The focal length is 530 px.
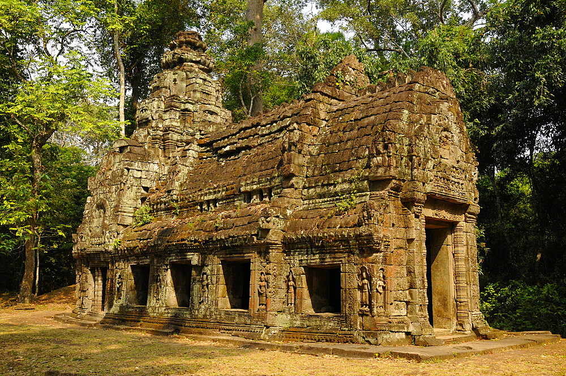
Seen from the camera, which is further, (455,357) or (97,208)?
(97,208)

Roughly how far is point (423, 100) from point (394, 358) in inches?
240

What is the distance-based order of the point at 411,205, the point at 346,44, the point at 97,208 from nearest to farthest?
the point at 411,205, the point at 97,208, the point at 346,44

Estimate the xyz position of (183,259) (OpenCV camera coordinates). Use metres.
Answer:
(-2.74, 1.97, 14.59)

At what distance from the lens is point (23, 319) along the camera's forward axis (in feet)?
62.5

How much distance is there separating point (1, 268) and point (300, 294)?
2494 cm

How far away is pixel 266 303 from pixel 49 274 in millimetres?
22967

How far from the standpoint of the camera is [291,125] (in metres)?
14.1

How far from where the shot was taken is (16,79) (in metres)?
26.3

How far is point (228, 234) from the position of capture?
13.1 metres

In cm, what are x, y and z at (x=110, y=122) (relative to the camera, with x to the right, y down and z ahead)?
(-789, -302, 2431)

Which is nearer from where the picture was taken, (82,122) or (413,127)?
(413,127)

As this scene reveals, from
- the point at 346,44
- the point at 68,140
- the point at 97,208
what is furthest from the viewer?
the point at 68,140

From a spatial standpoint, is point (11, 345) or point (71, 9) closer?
point (11, 345)

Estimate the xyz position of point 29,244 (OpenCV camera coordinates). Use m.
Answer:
(-11.64, 2.61, 24.38)

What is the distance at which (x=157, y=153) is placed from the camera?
61.2 feet

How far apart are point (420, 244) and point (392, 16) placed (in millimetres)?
21880

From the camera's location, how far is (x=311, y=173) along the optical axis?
13.0 meters

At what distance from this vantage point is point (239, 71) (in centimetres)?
2923

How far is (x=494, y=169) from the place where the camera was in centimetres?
2091

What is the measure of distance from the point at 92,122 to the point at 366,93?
1431 cm

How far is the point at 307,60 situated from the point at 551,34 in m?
9.53

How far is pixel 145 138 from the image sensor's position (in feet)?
62.5
